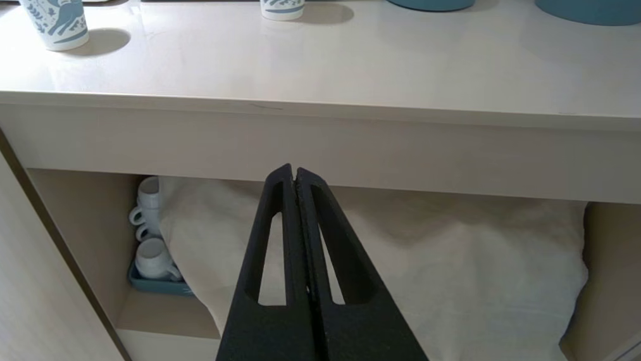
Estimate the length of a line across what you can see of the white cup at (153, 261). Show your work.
Real span ≈ 8.1 cm
Edges: (143, 241), (162, 279)
Span in pixels = √((162 − 143)² + (279 − 241)²) = 42 px
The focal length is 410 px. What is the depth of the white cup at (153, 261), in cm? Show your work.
Distance = focal length × real span ÷ span in pixels = 410 × 8.1 ÷ 42 = 79.1 cm
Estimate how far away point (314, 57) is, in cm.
42.7
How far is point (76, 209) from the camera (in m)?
0.592
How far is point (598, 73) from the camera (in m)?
0.392
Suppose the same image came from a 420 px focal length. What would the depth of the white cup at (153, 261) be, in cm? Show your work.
Distance = focal length × real span ÷ span in pixels = 420 × 8.1 ÷ 42 = 81.0 cm
